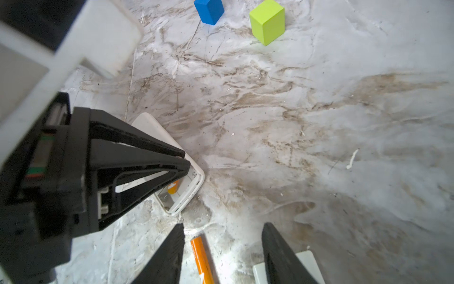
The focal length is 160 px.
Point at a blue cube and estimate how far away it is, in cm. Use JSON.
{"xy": [209, 10], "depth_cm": 23.8}
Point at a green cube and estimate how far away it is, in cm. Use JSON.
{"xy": [267, 22], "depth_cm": 18.2}
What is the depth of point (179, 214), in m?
0.170
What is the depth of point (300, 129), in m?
0.157
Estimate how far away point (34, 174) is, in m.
0.069
